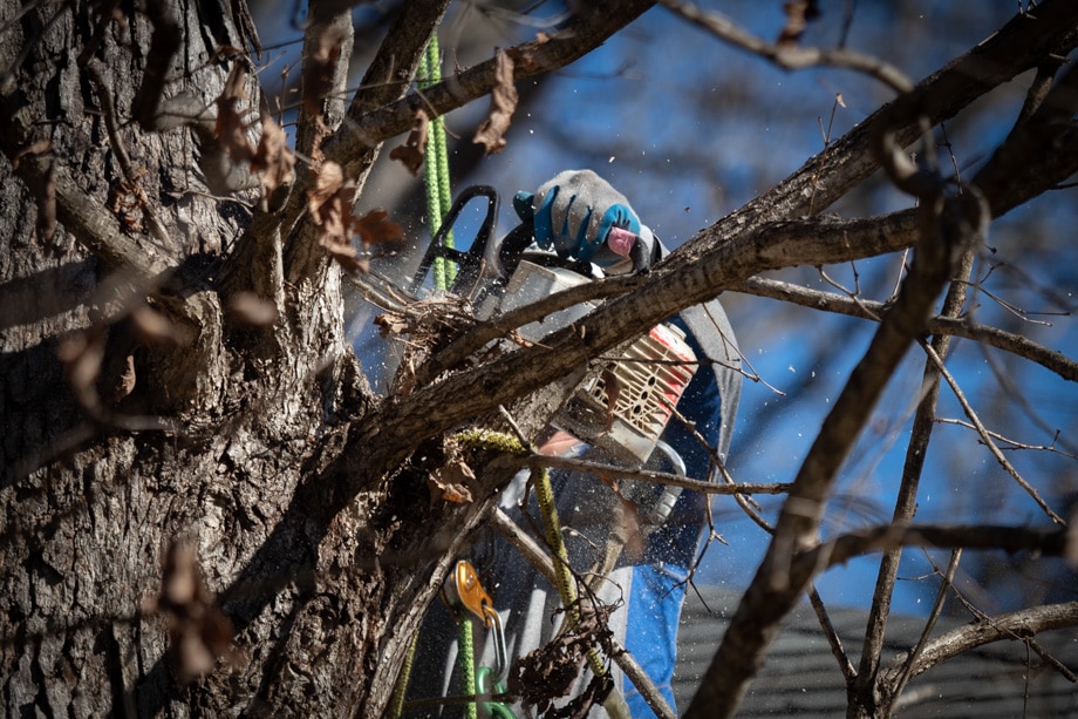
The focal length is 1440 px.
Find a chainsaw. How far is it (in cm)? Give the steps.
Pixel: (545, 277)
Opposite edges: (451, 209), (679, 460)
Apparent span = sqrt((679 - 451)^2 + (460 - 209)^2) = 339 px
True span: about 42.4 cm
Depth = focal length * true span / apparent span = 1440 * 42.4 / 339 = 180.1 cm
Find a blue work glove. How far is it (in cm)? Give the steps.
Pixel: (578, 215)
Opposite edges: (513, 201), (649, 231)
Apparent span = sqrt((649 - 513)^2 + (231 - 201)^2) = 139 px
True span: about 18.3 cm
Depth = focal length * true span / apparent span = 1440 * 18.3 / 139 = 189.6 cm
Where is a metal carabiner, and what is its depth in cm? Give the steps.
Pixel: (478, 606)
Opposite edges: (455, 567), (507, 670)
Apparent span = sqrt((507 - 455)^2 + (670 - 567)^2) = 115 px
True span: about 14.1 cm
Depth = focal length * true span / apparent span = 1440 * 14.1 / 115 = 176.6 cm
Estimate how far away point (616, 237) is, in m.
1.837
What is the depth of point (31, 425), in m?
1.342
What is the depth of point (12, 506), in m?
1.323
